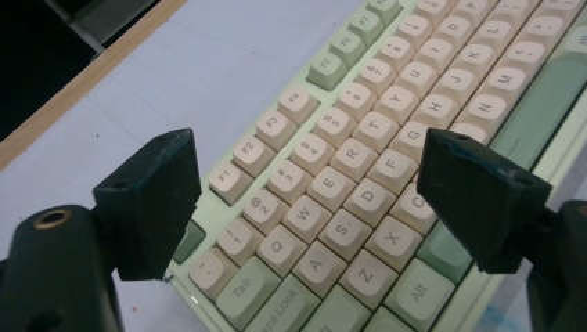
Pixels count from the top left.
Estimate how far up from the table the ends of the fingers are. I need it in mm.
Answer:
I'd estimate 70 millimeters.
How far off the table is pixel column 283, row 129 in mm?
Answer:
Its height is 36 millimeters.
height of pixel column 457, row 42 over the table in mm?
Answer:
Its height is 30 millimeters.
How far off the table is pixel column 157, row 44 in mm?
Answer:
Its height is 0 millimeters.
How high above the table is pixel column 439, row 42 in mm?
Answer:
Its height is 32 millimeters.
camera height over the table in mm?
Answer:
It's 158 millimeters up.
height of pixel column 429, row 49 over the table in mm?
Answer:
It's 32 millimeters up.
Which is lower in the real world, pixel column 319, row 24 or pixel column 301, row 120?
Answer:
It's pixel column 319, row 24.
